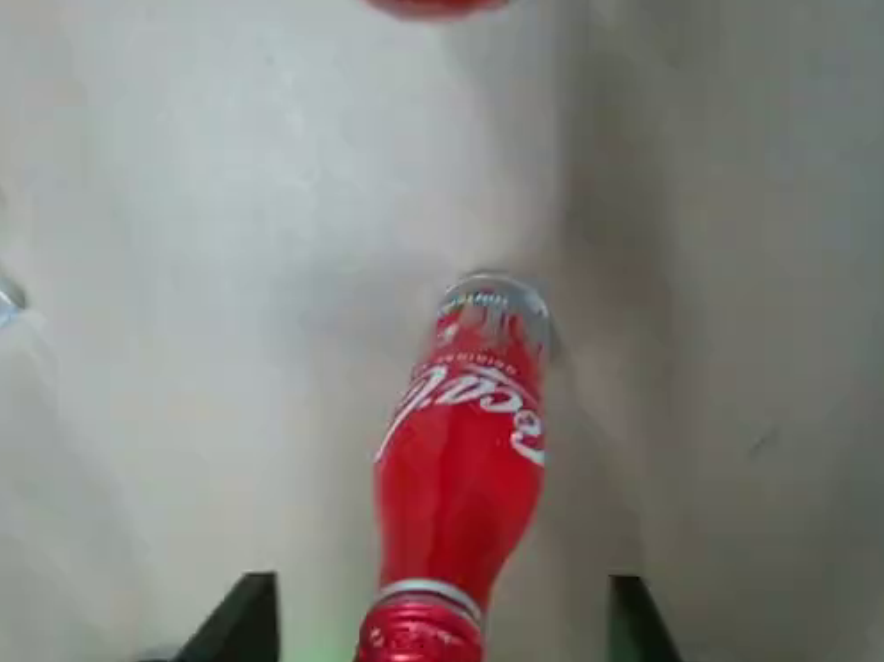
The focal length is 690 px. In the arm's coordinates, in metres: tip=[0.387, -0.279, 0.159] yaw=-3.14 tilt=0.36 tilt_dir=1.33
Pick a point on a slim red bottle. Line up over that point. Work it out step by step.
Slim red bottle: at (458, 468)
Spot straight below the gripper: (446, 596)
Error right in the image: about -0.003 m
Error up in the image: about 0.006 m
Image right, in the arm's axes = (cos(yaw), sin(yaw)) = (cos(-3.14), sin(-3.14)) = (-1.000, -0.002)
Image up, in the arm's axes = (-sin(yaw), cos(yaw)) = (0.002, -1.000)
Move = error right * image right + error up * image up = -0.003 * (-1.000, -0.002) + 0.006 * (0.002, -1.000) = (0.003, -0.006) m
New position = tip + move = (0.387, -0.279) + (0.003, -0.006) = (0.390, -0.285) m
Distance to move = sqrt(0.003^2 + (-0.006)^2) = 0.007 m
Lined up before the move (within 0.02 m)? 0.007 < 0.02, so yes
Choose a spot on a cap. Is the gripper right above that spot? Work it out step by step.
Cap: at (418, 655)
Spot straight below the gripper: (446, 596)
Error right in the image: about -0.004 m
Error up in the image: about -0.004 m
Image right, in the arm's axes = (cos(yaw), sin(yaw)) = (cos(-3.14), sin(-3.14)) = (-1.000, -0.002)
Image up, in the arm's axes = (-sin(yaw), cos(yaw)) = (0.002, -1.000)
Move = error right * image right + error up * image up = -0.004 * (-1.000, -0.002) + (-0.004) * (0.002, -1.000) = (0.004, 0.004) m
New position = tip + move = (0.387, -0.279) + (0.004, 0.004) = (0.391, -0.275) m
Distance to move = sqrt(0.004^2 + 0.004^2) = 0.006 m
Lined up (within 0.02 m)? 0.006 < 0.02, so yes
